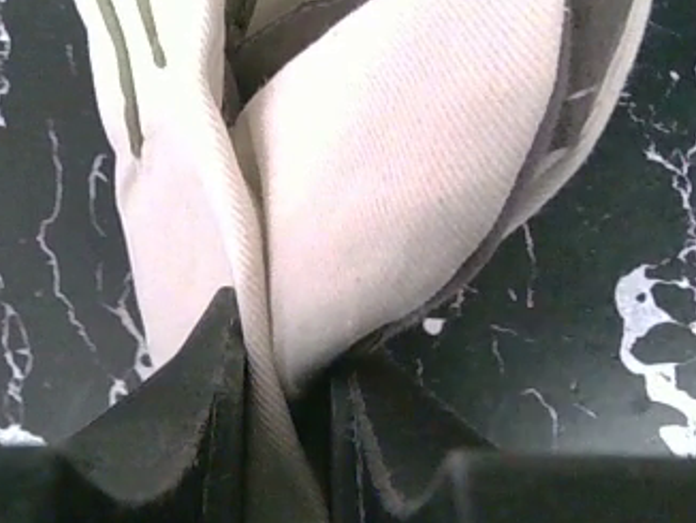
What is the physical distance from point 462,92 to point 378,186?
0.015 metres

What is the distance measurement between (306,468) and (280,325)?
19 millimetres

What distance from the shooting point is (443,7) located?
9.5 centimetres

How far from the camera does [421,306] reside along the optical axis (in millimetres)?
105

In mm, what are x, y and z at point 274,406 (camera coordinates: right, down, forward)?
(-9, 18, 107)

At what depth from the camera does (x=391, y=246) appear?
99 millimetres

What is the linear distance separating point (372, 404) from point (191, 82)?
0.058m

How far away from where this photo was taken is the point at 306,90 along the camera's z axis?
0.107 meters

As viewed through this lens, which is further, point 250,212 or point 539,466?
point 250,212

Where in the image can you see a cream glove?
[364, 92]

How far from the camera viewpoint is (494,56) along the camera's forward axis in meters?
0.091

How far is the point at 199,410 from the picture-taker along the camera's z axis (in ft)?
0.293

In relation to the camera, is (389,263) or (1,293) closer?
(389,263)

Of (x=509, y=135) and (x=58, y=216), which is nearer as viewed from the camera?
(x=509, y=135)

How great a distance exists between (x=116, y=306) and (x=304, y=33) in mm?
138

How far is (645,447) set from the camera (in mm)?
229

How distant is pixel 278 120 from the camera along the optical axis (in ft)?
0.362

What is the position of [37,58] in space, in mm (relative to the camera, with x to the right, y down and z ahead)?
(-110, -72, 287)
